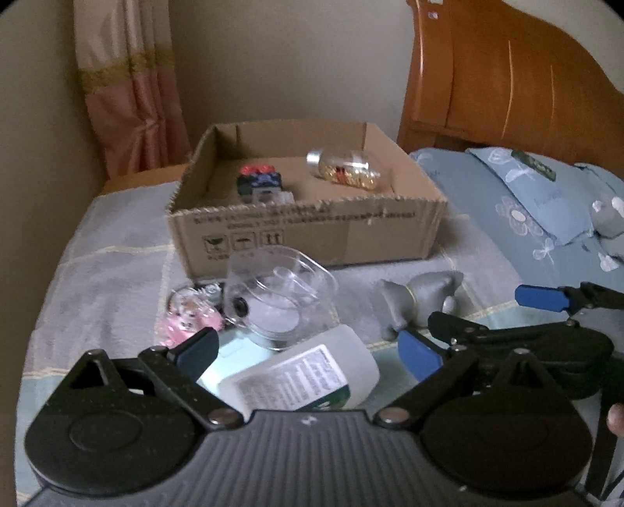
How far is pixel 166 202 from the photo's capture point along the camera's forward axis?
1.148 feet

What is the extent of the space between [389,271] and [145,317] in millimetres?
237

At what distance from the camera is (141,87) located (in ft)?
1.58

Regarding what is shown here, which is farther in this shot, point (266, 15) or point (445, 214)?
point (266, 15)

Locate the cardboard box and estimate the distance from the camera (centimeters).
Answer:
[304,230], 24.2 centimeters

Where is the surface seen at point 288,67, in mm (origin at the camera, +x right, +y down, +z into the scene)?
(-65, -612, 767)

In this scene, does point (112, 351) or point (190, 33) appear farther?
point (190, 33)

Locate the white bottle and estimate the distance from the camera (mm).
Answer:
(312,378), 140 mm

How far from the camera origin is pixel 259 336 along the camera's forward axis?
0.675ft

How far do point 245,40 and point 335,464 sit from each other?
97.7 cm

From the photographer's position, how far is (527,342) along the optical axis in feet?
0.35

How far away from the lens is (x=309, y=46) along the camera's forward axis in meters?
0.72

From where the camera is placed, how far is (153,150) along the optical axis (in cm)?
59.2

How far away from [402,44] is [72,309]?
107.1 centimetres

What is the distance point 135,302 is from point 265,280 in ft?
0.42

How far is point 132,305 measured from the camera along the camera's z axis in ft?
0.77

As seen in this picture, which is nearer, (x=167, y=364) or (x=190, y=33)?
(x=167, y=364)

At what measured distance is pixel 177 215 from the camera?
0.21m

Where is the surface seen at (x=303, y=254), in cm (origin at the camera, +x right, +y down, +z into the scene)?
(-0.5, -0.6, 24.5)
